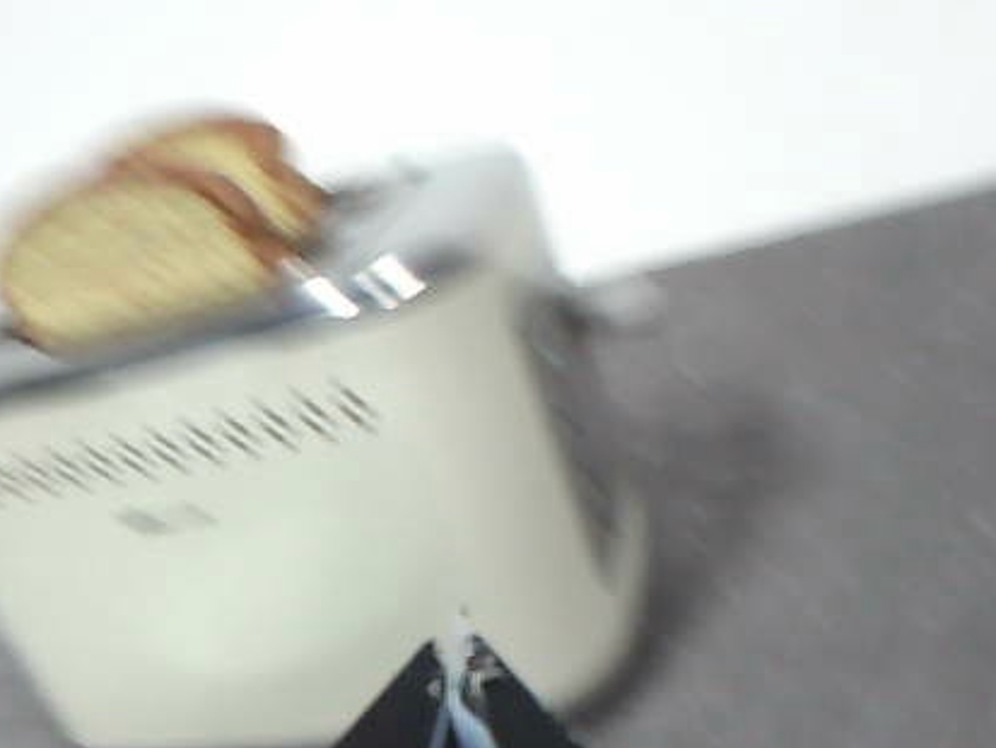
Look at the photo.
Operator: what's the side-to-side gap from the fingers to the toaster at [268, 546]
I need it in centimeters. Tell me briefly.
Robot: Something like 6.1 cm left.
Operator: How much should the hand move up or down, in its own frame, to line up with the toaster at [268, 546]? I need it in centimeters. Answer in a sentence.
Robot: It's 8.5 cm down in the gripper's frame.
